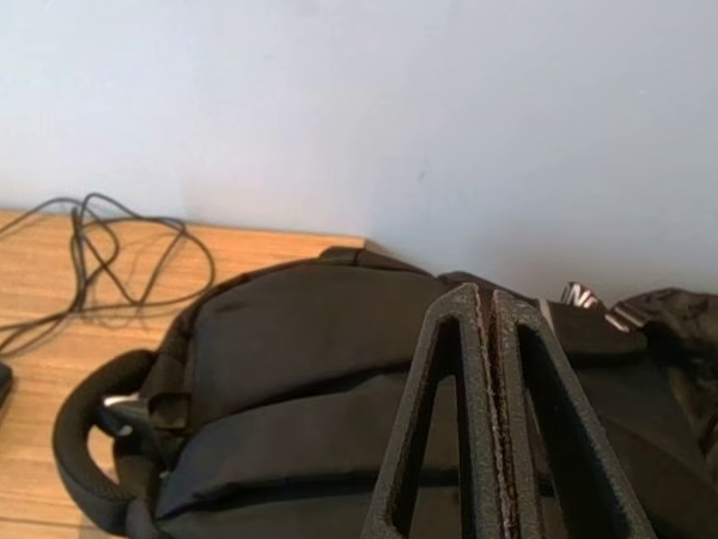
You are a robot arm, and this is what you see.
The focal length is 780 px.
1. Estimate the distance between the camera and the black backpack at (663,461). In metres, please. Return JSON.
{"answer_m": 0.516}
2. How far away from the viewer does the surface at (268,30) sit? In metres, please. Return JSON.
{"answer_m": 0.683}
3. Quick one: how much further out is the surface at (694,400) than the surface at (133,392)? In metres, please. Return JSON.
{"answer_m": 0.130}
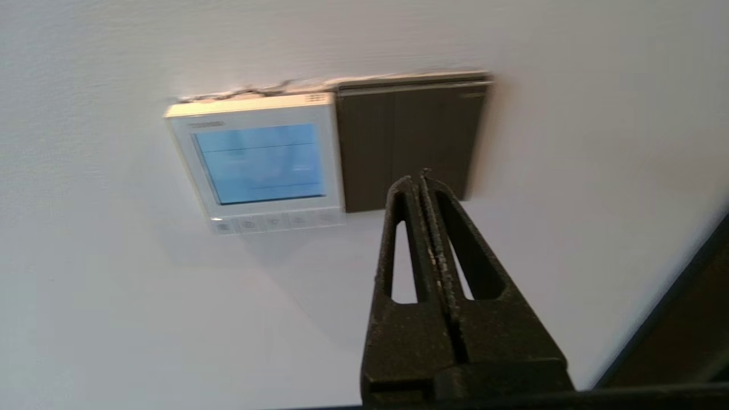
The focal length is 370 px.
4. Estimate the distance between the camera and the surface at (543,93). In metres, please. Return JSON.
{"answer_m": 0.236}
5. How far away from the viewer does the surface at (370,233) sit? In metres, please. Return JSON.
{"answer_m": 0.282}
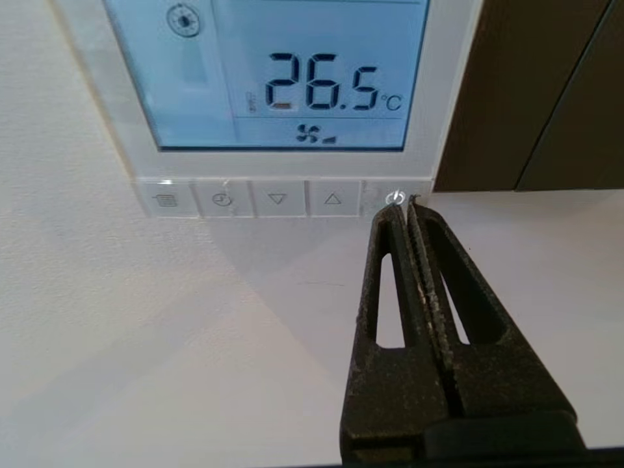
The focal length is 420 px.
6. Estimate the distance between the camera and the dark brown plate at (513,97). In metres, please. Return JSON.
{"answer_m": 0.109}
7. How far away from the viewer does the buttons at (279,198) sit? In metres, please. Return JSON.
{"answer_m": 0.120}
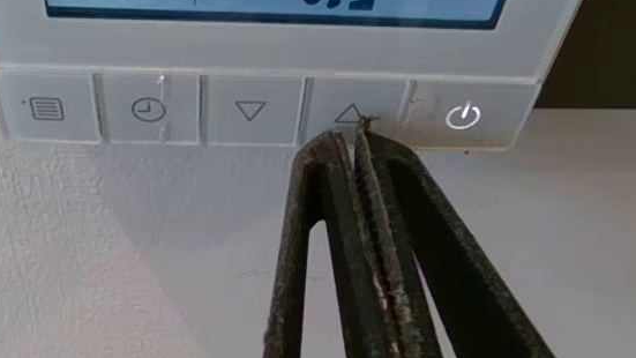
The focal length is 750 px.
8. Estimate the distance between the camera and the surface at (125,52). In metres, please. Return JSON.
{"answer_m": 0.105}
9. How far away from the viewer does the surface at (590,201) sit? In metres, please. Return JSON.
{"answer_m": 0.184}
